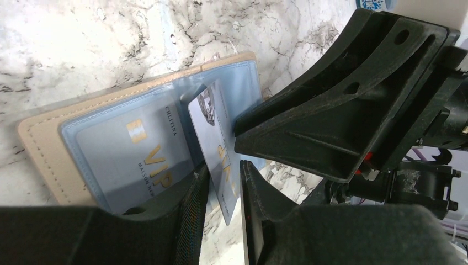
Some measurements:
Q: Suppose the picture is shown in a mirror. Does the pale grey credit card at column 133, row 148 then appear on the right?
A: Yes.
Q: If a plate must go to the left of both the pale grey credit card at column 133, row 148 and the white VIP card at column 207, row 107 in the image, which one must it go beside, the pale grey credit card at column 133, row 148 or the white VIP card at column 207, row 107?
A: The pale grey credit card.
